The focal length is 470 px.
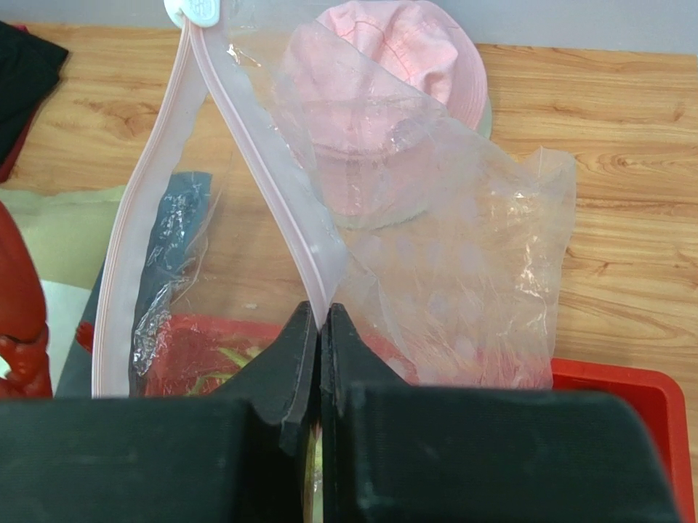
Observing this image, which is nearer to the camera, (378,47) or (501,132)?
(378,47)

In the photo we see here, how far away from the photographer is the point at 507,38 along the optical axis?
58.0cm

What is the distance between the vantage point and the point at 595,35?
560 mm

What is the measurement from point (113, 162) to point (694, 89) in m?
0.692

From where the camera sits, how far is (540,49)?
0.583 meters

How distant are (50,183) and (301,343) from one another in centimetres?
60.1

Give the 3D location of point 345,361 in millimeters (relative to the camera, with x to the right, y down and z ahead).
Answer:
(-1, 20, 96)

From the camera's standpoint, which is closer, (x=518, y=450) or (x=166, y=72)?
(x=518, y=450)

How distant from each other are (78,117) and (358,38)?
403 millimetres

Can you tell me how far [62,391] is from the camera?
14.66 inches

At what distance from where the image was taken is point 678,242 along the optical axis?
0.498m

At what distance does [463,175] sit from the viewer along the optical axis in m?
0.265

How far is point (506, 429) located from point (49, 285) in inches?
16.92

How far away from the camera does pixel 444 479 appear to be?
3.1 cm

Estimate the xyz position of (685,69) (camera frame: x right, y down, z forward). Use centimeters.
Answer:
(38.8, -22.2, 56.3)

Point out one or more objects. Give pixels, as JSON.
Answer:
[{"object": "bag", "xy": [455, 256]}]

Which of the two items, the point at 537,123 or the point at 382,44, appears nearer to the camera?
the point at 382,44

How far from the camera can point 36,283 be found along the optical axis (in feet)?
0.746
